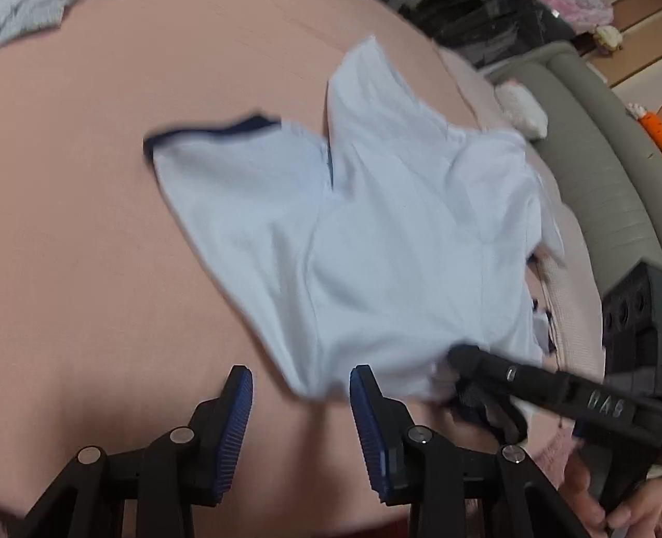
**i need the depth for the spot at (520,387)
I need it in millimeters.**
Roughly 159mm.

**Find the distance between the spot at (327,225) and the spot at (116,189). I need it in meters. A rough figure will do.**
Roughly 0.12m.

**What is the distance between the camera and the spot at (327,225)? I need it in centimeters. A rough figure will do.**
Roughly 18cm.

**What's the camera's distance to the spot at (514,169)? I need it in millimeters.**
Roughly 409mm.

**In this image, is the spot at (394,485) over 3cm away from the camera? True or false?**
True.

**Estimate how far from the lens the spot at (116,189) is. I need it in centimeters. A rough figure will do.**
Roughly 14cm.

